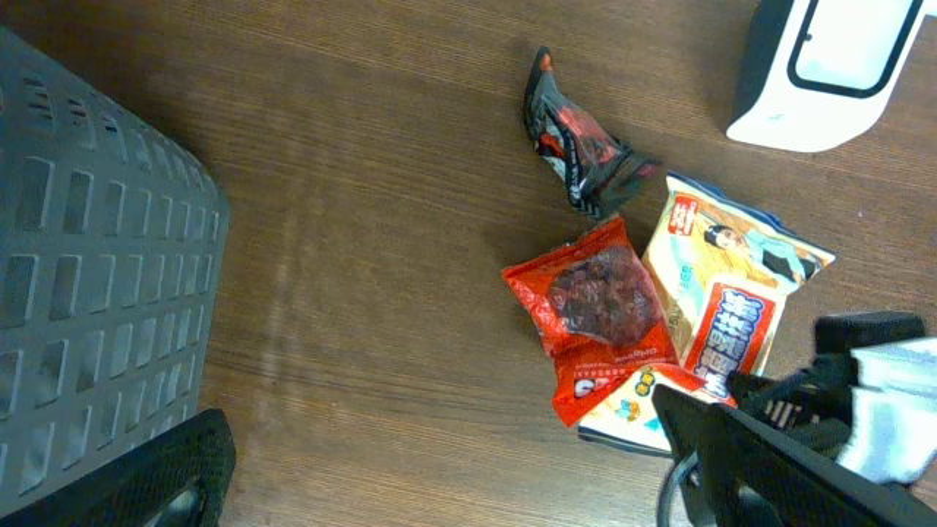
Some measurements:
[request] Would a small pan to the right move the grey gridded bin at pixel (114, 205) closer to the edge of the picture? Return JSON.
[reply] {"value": "yes"}
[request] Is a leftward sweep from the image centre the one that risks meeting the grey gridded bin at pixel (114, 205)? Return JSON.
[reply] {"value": "yes"}
